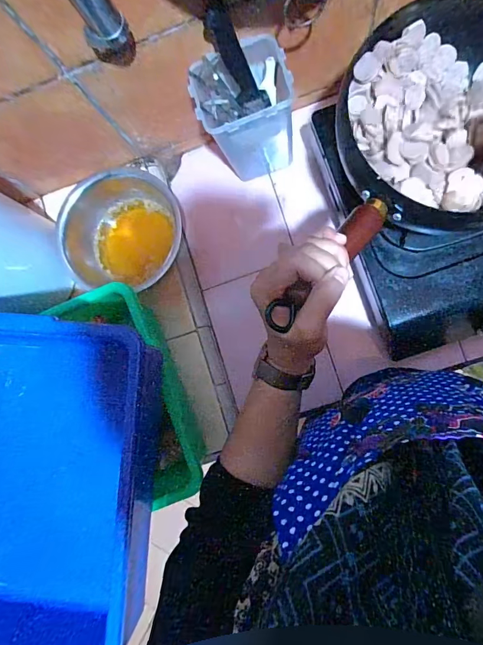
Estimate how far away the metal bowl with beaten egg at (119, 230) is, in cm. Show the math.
Edges: (57, 230), (182, 230)
Actual size ≈ 20.2 cm
Size in the image = 182 - 57 = 125 px
Focal length ≈ 370 px
Distance = focal length × actual size / size in the image = 370 × 20.2 / 125 = 59.8 cm
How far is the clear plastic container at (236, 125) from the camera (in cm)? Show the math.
Edges: (244, 38), (243, 181)
Actual size ≈ 21.3 cm
Size in the image = √((244 - 243)² + (181 - 38)²) = 143 px
Distance = focal length × actual size / size in the image = 370 × 21.3 / 143 = 55.1 cm
